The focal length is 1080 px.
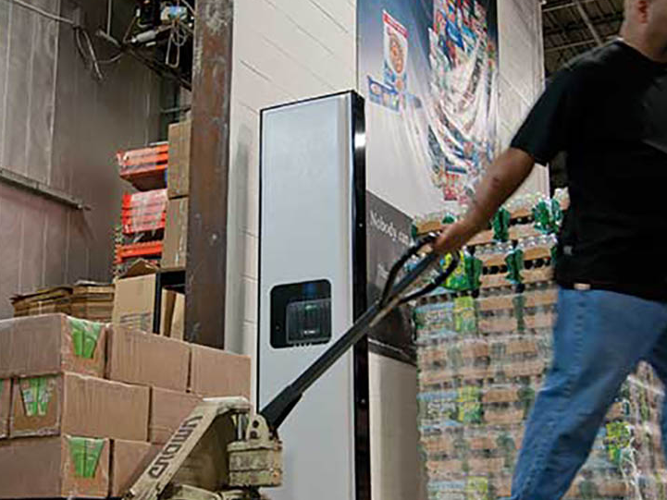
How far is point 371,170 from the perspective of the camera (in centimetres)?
713

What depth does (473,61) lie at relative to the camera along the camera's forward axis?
31.3 ft

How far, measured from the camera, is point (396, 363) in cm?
710

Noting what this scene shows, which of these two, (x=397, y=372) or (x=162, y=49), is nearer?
(x=397, y=372)

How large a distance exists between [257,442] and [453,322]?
9.05ft

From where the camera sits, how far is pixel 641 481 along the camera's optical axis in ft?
19.2

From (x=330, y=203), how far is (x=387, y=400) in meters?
2.32

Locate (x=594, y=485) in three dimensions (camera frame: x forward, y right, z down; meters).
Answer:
(5.86, 1.41, 1.28)

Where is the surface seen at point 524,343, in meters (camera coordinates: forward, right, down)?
(6.18, 1.09, 0.53)

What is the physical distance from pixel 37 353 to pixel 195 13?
2655 mm

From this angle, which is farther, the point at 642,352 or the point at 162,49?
the point at 162,49

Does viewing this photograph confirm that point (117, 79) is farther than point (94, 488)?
Yes

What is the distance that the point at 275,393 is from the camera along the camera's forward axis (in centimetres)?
489

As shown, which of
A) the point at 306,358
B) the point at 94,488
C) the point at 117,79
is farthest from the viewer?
the point at 117,79

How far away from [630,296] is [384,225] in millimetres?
4096

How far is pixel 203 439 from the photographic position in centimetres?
398

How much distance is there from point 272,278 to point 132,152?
135 inches

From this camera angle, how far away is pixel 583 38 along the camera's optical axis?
52.0 feet

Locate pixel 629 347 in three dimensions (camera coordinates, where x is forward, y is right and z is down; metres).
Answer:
(3.02, 0.82, 0.27)

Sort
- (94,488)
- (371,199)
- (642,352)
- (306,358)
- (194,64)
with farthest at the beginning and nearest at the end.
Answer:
(371,199), (194,64), (306,358), (94,488), (642,352)

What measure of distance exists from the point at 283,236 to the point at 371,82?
2.63 metres

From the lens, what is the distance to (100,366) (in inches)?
157

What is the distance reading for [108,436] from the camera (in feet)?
12.9
